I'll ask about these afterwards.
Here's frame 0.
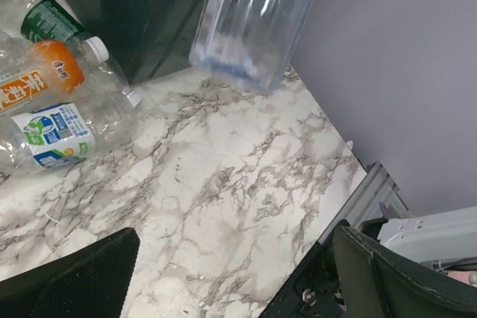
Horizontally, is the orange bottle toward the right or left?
left

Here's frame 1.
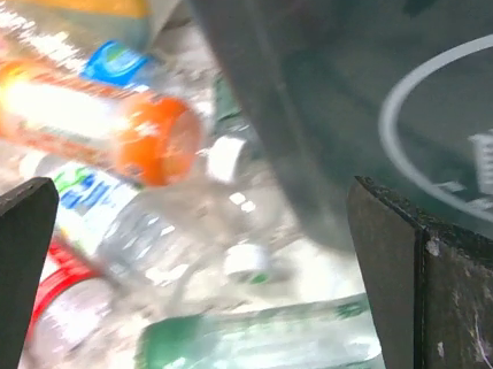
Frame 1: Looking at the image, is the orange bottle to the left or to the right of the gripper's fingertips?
left

